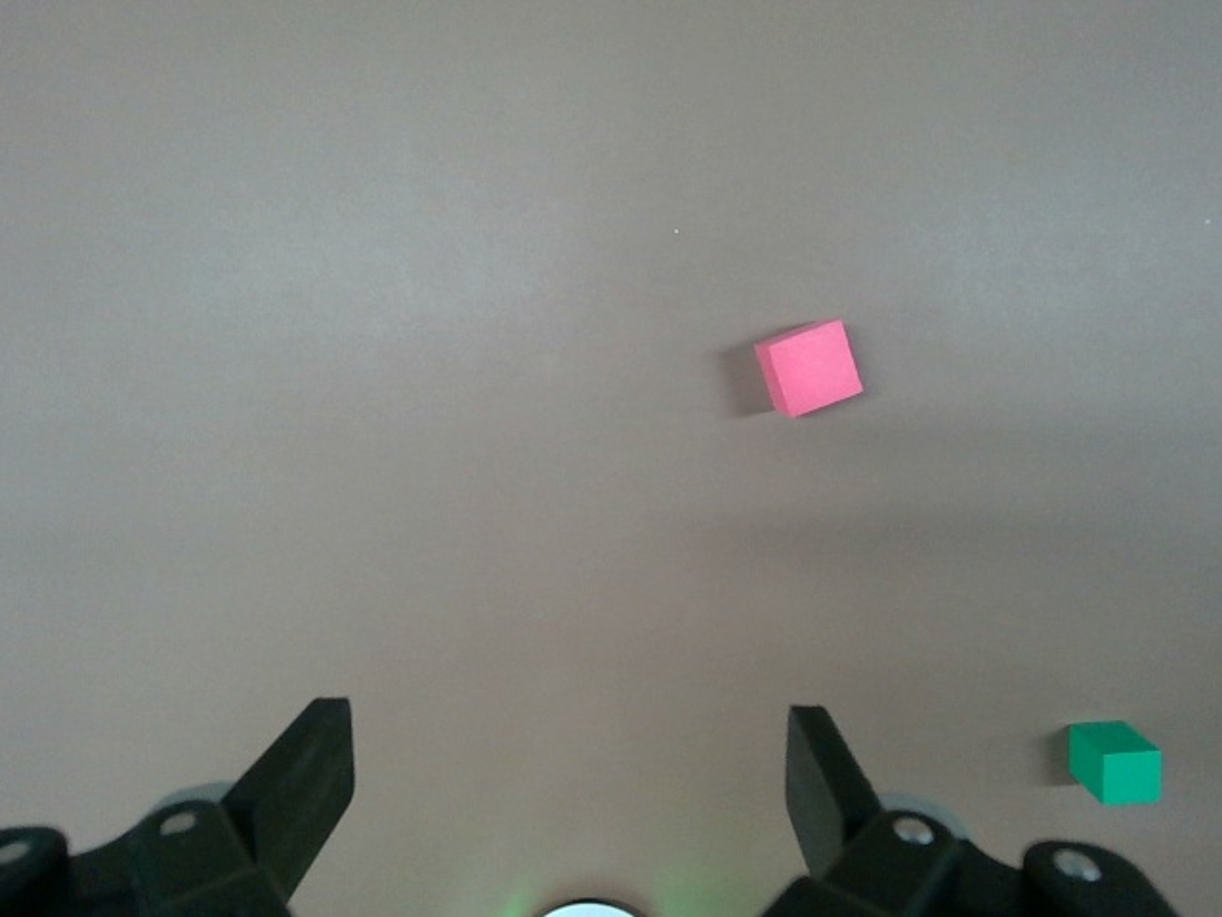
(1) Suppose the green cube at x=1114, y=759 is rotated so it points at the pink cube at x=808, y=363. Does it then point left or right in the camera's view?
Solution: Left
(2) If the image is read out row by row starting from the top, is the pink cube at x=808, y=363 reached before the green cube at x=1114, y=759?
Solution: Yes
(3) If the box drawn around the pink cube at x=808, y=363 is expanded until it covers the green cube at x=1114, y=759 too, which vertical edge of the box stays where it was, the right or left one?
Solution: Left
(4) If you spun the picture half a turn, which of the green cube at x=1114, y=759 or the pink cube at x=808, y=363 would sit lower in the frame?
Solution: The pink cube
